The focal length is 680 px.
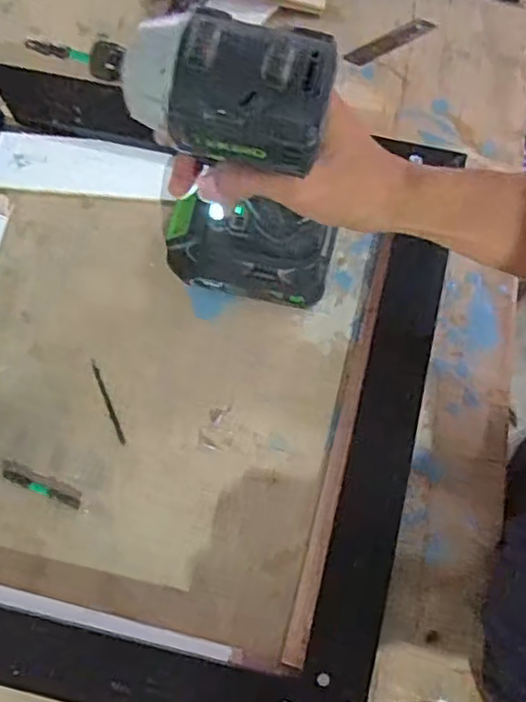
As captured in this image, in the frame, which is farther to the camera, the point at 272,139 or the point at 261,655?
the point at 261,655

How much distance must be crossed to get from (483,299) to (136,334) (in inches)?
10.72

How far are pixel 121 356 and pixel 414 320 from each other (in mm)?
226

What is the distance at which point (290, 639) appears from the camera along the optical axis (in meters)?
0.450

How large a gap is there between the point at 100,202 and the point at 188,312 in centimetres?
12.4

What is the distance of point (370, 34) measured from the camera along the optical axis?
608mm

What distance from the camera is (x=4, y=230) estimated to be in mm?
566

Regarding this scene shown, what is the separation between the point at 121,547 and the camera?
1.594 ft

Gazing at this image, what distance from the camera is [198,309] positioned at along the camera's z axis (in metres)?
0.531

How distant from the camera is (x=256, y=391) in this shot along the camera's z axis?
51.3cm

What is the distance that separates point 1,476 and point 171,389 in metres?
0.136

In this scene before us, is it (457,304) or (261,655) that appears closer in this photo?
(261,655)

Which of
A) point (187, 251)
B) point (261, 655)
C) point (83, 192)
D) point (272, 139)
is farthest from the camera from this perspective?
point (83, 192)

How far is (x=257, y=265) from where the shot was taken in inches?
19.08

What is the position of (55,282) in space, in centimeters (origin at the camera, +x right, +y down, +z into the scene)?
(-16.2, -5.4, 55.0)

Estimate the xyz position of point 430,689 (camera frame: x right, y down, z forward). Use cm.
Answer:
(11.3, 22.6, 44.3)

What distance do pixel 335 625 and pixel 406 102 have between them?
1.388 ft

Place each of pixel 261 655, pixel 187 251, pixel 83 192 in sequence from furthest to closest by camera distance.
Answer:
pixel 83 192, pixel 187 251, pixel 261 655

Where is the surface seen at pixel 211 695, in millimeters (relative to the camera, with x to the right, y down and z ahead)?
(-32, 221, 435)

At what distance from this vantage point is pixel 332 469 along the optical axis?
49.2cm

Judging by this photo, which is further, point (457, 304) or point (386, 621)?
point (457, 304)

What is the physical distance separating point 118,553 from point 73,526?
0.038 m

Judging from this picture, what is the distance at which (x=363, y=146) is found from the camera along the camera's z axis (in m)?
0.382
